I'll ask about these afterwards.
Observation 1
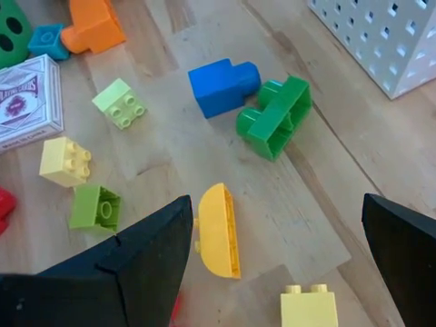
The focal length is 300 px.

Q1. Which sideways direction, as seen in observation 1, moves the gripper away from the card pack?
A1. Right

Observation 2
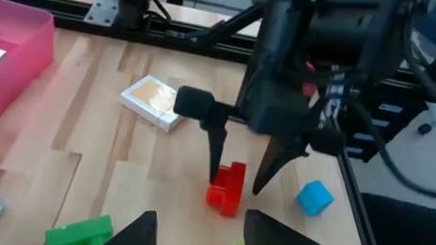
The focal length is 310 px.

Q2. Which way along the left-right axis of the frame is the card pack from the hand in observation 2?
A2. Left

